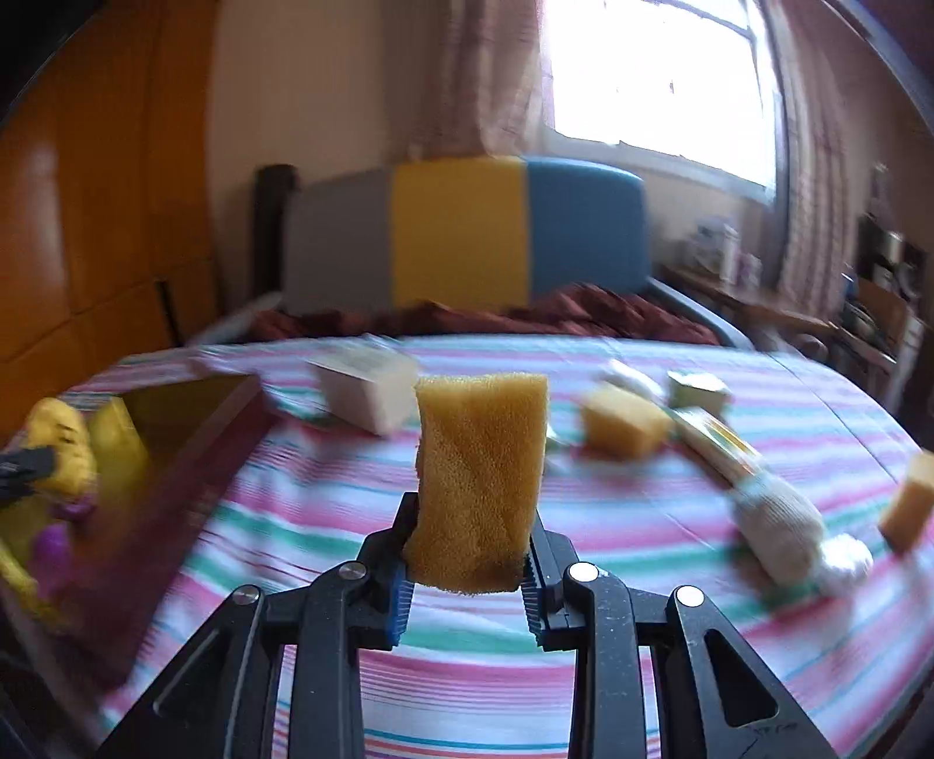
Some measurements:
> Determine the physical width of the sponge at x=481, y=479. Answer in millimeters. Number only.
33
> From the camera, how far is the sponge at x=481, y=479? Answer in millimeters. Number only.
91
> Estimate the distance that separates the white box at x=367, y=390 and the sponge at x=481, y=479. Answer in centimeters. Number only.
19.2
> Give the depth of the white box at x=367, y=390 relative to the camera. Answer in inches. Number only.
10.4
